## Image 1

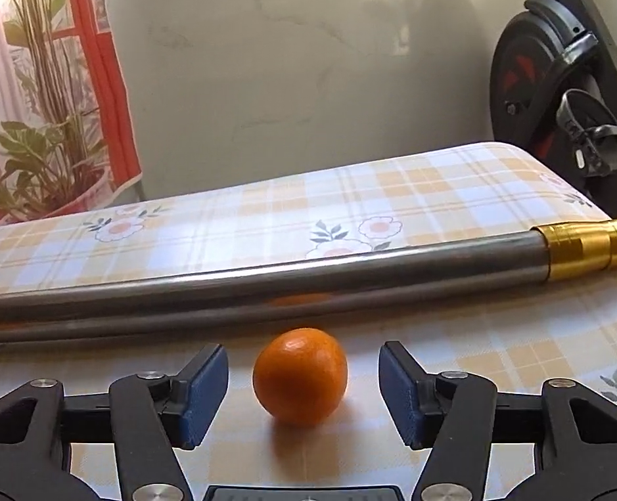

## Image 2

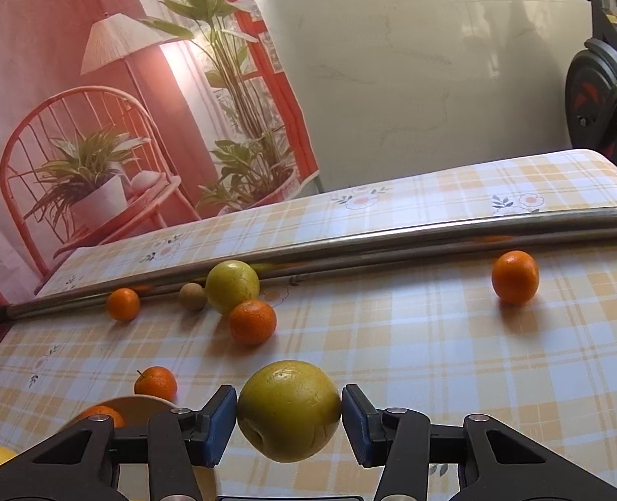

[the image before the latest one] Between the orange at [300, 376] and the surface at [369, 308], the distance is 6.9 centimetres.
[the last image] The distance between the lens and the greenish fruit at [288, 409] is 12.2 centimetres.
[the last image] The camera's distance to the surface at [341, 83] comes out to 124.7 centimetres.
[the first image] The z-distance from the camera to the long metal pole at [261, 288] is 22.5 centimetres.
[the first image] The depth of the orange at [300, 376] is 17.2 centimetres.
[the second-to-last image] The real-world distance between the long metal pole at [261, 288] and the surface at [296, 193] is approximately 14.8 centimetres.
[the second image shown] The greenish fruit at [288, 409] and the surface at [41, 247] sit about 81.3 centimetres from each other.
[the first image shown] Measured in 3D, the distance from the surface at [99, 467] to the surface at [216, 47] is 119.4 centimetres.
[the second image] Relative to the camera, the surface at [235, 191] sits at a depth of 107.5 centimetres.
